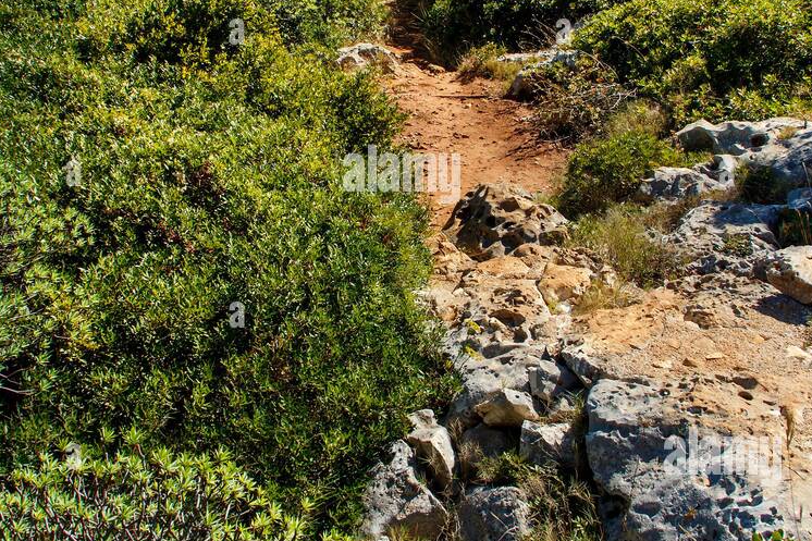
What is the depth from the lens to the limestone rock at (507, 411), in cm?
585.9
